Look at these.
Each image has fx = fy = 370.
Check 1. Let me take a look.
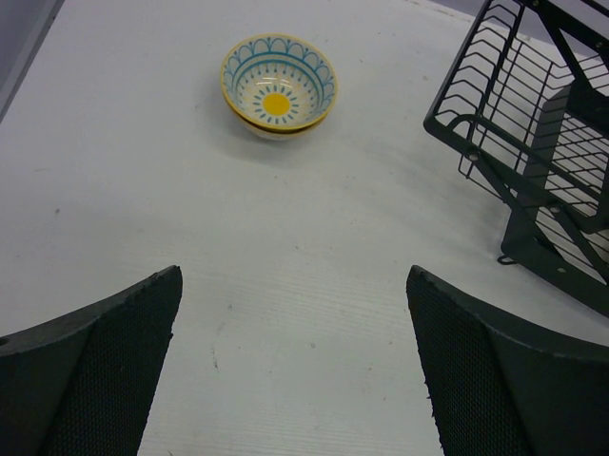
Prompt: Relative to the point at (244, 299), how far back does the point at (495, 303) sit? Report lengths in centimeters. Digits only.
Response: 7.0

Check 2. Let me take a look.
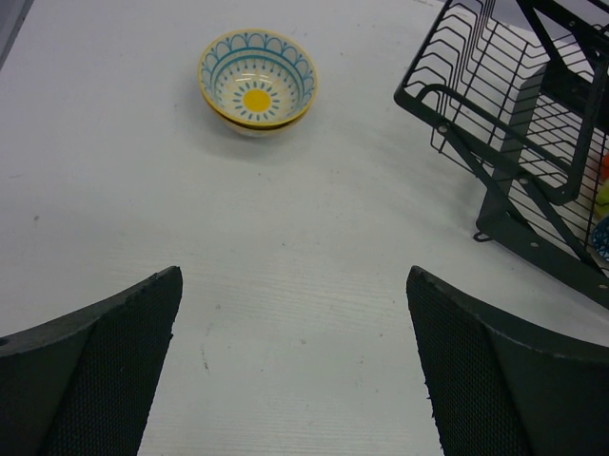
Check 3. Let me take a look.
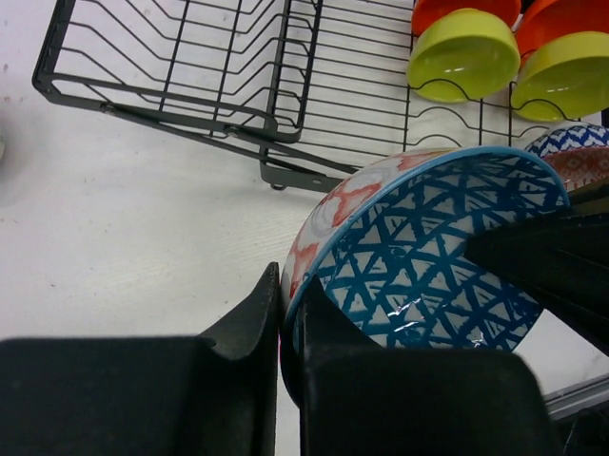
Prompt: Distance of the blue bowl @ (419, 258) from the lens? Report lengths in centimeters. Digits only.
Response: 16.9

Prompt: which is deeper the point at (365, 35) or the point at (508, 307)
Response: point at (365, 35)

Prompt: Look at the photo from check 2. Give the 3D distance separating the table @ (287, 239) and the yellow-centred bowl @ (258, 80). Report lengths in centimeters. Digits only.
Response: 18.8

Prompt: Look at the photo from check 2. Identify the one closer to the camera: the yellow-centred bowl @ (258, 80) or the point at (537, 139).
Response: yellow-centred bowl @ (258, 80)

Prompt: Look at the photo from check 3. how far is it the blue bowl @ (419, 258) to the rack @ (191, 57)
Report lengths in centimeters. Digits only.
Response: 38.9

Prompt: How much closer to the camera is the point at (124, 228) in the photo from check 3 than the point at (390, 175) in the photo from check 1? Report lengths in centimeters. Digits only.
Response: 7.9

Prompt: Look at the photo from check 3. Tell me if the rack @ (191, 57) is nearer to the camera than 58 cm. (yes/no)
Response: Yes.

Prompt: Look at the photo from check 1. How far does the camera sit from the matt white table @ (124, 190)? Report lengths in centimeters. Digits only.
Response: 37.9

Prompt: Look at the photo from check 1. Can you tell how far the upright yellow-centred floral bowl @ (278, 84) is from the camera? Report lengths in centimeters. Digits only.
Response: 43.6

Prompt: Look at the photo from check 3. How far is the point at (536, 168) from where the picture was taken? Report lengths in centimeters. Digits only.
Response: 12.5

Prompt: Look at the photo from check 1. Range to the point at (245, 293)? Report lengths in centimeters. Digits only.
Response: 37.7

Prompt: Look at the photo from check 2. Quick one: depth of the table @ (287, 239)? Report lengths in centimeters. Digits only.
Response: 40.5

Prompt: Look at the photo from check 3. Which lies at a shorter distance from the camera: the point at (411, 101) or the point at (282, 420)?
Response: point at (282, 420)

